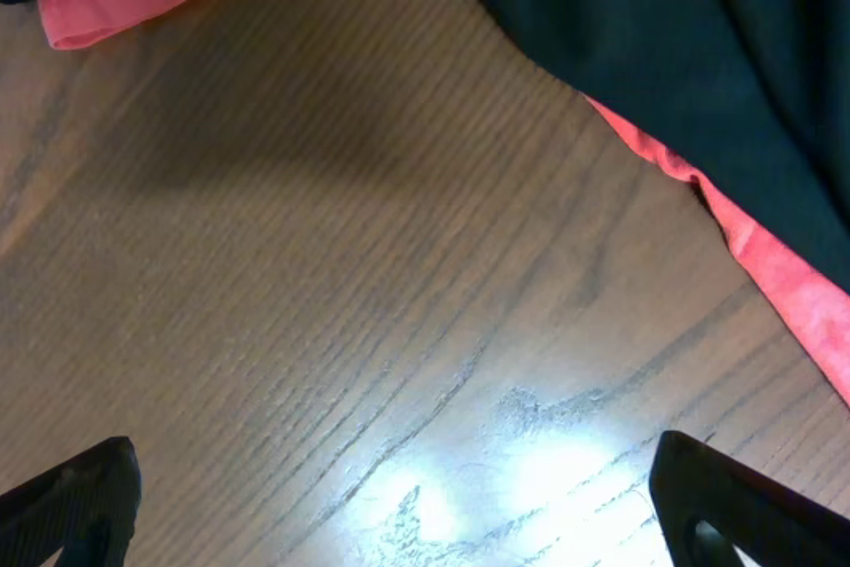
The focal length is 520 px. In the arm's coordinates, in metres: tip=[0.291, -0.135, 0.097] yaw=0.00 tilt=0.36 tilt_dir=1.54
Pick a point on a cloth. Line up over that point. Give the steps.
Cloth: at (757, 81)
Spot straight below the gripper: (388, 357)
Offset right in the picture ≈ 0.128 m
Offset up in the picture ≈ 0.103 m
Picture right, in the arm's axes = (cos(yaw), sin(yaw)) = (cos(0.00), sin(0.00)) = (1.000, 0.000)
Picture up, in the arm's axes = (-sin(yaw), cos(yaw)) = (0.000, 1.000)
Move = offset right × picture right + offset up × picture up = 0.128 × (1.000, 0.000) + 0.103 × (0.000, 1.000) = (0.128, 0.103) m
New position = tip + move = (0.291, -0.135) + (0.128, 0.103) = (0.419, -0.032) m
Length of the move = √(0.128² + 0.103²) = 0.164 m
Already lined up (within 0.02 m)? 0.164 ≥ 0.02, so no
